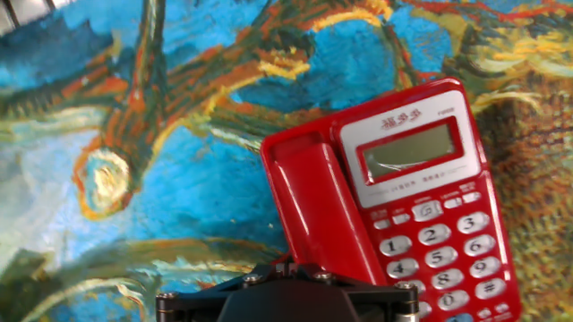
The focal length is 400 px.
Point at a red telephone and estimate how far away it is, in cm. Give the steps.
Location: (379, 174)
Opposite edges: (293, 256), (495, 194)
Apparent size = sqrt((495 - 293)^2 + (256 - 194)^2) = 211 px
True size ≈ 16.2 cm
Depth = focal length * true size / apparent size = 400 * 16.2 / 211 = 30.7 cm
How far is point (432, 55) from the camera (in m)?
0.36
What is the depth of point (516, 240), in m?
0.35
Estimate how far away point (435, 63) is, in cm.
35.9
